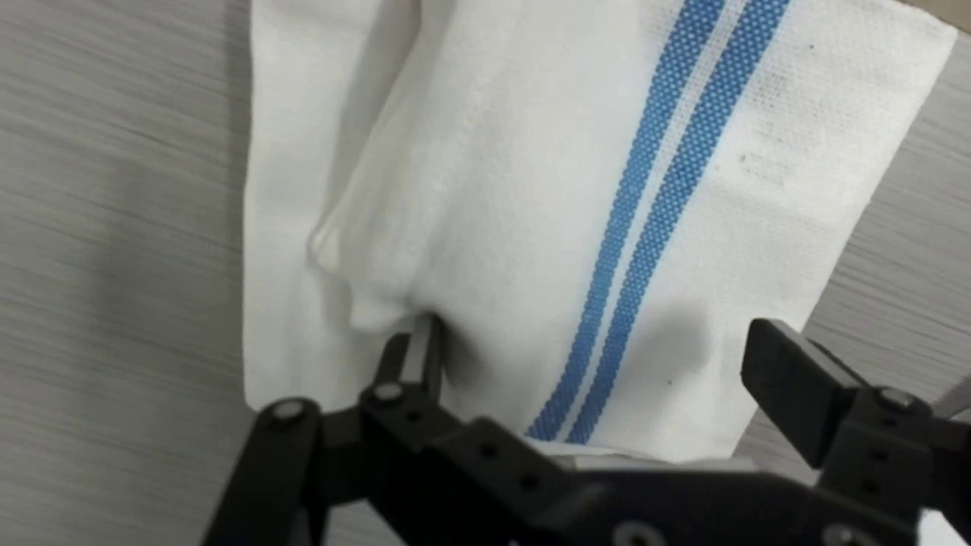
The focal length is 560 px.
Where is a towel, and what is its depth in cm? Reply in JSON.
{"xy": [571, 173], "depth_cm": 15.0}
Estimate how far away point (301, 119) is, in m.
0.158
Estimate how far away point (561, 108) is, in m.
0.145
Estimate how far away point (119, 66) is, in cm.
15.6
